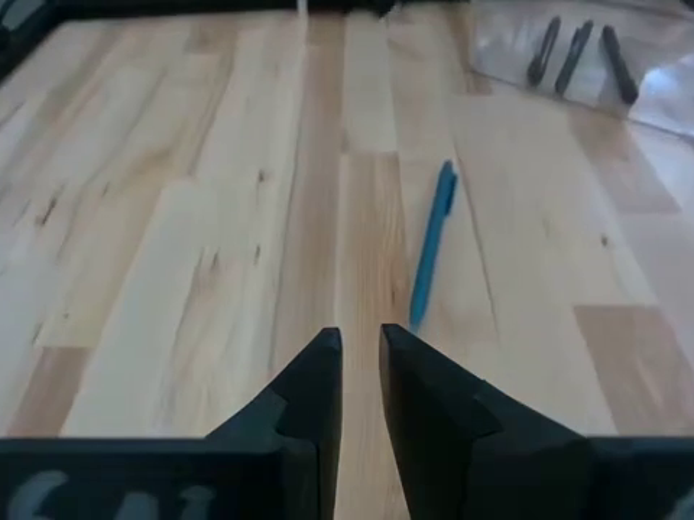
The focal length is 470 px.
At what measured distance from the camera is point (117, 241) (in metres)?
0.31

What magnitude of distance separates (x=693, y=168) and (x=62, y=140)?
19.53 inches

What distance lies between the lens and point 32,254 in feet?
0.98

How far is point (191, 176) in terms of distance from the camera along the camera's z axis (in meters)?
0.35

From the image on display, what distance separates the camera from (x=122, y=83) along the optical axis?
456 mm

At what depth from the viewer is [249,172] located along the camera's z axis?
354 mm

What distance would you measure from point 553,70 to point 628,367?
0.30 metres

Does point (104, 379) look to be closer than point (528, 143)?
Yes

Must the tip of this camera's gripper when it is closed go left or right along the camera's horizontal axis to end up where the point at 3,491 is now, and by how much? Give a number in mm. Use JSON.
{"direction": "left", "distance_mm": 29}

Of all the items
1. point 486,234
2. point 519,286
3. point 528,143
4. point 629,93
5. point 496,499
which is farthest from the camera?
point 629,93

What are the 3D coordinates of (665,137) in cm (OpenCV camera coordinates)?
(24.2, -9.3, 37.3)

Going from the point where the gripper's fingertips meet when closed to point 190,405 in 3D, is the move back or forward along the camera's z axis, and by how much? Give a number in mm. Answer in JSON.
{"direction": "forward", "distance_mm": 120}

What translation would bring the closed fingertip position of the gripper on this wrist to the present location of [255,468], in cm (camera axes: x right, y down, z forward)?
(-0.9, -0.4, -7.5)

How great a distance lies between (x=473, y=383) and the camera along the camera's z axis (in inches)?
2.99

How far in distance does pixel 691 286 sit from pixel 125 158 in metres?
0.40

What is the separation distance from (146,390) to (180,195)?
156mm

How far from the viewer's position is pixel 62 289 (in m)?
0.28

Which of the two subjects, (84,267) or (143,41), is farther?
(143,41)

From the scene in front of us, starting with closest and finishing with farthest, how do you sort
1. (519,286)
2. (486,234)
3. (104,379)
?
1. (104,379)
2. (519,286)
3. (486,234)

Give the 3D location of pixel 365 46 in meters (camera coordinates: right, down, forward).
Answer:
(0.018, -0.223, 0.493)

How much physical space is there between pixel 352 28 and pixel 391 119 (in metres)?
0.19

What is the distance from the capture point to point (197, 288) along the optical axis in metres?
0.28

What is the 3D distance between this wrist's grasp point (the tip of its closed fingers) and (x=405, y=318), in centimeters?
15.8

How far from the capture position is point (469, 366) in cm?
24.4

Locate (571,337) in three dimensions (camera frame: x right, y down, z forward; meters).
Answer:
(0.118, 0.041, 0.255)

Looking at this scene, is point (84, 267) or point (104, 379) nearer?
point (104, 379)

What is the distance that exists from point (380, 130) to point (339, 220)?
0.362 feet
